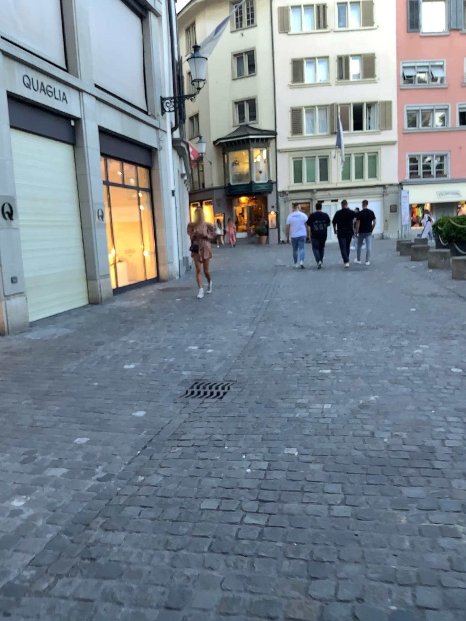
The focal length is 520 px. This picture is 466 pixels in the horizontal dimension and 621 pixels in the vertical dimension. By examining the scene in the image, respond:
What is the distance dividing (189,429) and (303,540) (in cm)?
143

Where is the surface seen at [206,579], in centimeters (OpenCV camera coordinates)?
(-9, 100, 188)

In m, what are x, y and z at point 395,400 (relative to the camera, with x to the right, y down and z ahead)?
(1.15, 0.68, 3.64)

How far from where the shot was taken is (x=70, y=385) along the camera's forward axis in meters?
4.39

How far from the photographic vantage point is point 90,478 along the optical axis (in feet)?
9.07

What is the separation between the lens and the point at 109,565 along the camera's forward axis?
6.62 ft

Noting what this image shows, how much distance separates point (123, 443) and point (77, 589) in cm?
131

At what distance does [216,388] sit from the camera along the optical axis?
4.24m

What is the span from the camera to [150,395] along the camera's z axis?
412cm

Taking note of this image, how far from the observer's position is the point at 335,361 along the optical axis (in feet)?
15.7

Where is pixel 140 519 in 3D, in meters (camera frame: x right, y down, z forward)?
(-0.41, 0.97, 2.34)

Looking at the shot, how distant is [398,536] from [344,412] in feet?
4.67

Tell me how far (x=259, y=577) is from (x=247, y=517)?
16.1 inches

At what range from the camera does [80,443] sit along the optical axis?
3.21 m

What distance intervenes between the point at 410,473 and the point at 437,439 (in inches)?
18.9

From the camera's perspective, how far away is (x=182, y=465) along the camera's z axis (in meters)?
2.85

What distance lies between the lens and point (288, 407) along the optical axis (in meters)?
3.66
